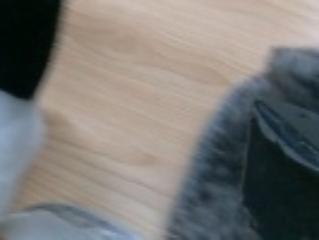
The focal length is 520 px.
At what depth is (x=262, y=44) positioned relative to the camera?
285 mm

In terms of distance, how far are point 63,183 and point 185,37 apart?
0.11 meters

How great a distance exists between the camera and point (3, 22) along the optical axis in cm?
15.8

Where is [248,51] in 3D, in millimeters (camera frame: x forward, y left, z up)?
(282, -44, 36)

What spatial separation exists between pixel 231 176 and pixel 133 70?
8.4cm

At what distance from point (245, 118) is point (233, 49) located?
0.07m

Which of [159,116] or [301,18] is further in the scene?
[301,18]

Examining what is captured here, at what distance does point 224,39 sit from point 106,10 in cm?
6.8

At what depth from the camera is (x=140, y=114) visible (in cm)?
25.7

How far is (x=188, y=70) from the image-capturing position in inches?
10.74

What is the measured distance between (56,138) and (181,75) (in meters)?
0.07

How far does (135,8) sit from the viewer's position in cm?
29.9

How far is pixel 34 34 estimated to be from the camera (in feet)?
0.55

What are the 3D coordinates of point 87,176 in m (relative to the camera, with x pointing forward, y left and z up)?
(0.235, 0.033, -0.026)

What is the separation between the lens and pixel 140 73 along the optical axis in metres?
0.27

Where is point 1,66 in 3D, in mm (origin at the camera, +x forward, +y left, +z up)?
(167, 53, 18)

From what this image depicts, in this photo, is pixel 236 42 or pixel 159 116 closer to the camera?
pixel 159 116

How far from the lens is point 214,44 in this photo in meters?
0.28

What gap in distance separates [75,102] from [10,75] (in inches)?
3.46

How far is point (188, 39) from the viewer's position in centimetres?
28.6
